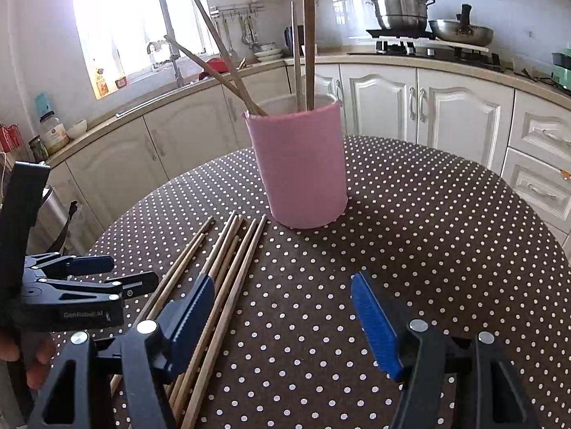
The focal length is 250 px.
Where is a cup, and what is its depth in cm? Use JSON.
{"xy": [300, 164], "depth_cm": 20.7}
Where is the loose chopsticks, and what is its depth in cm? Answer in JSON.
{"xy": [225, 291], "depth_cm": 19.8}
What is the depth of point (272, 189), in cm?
23.7
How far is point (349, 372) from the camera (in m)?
0.132
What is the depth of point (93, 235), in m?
1.011
